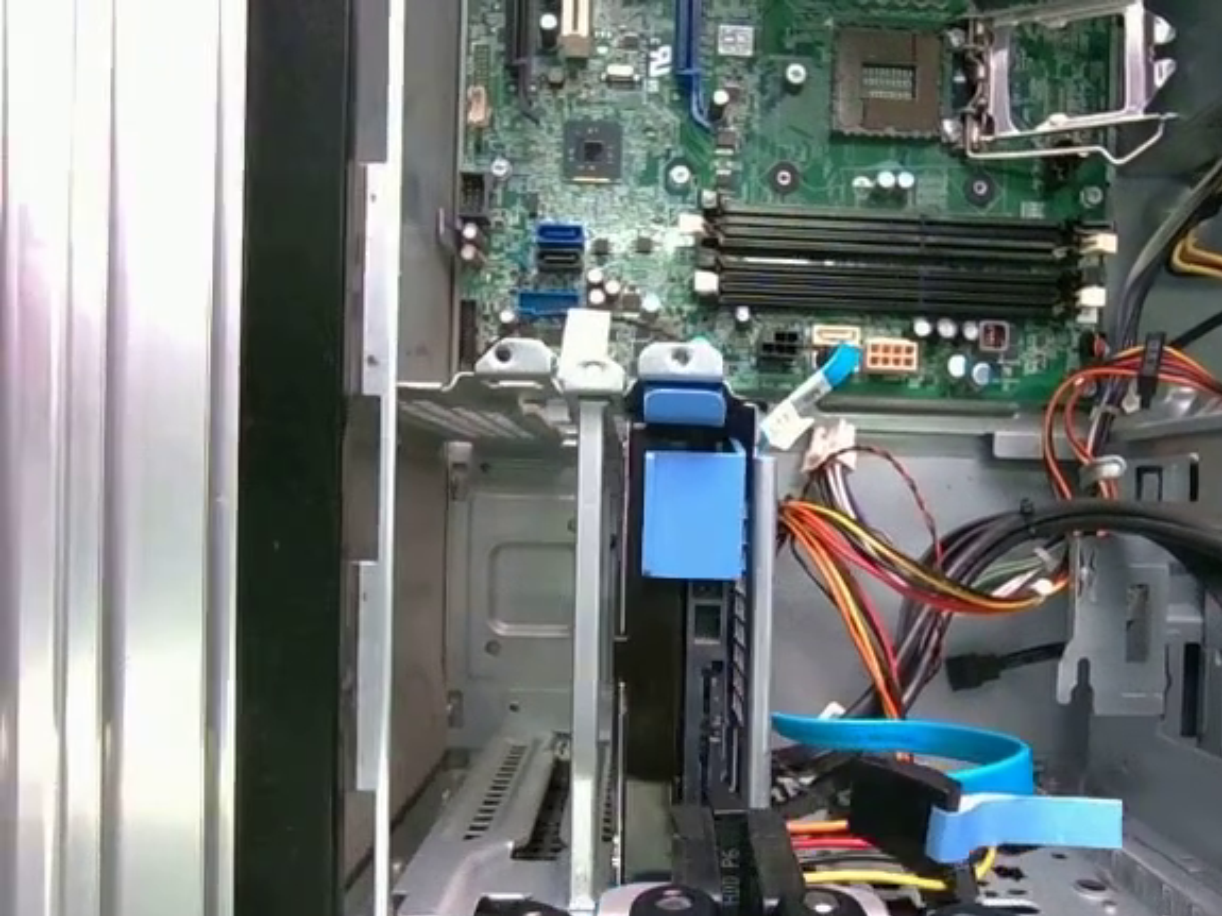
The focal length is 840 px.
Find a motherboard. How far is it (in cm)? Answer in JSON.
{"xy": [744, 175], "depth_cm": 31.4}
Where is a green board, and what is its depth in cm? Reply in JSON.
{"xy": [776, 122], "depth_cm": 31.5}
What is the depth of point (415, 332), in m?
0.26
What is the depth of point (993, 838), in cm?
12.8
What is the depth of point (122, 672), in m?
0.33
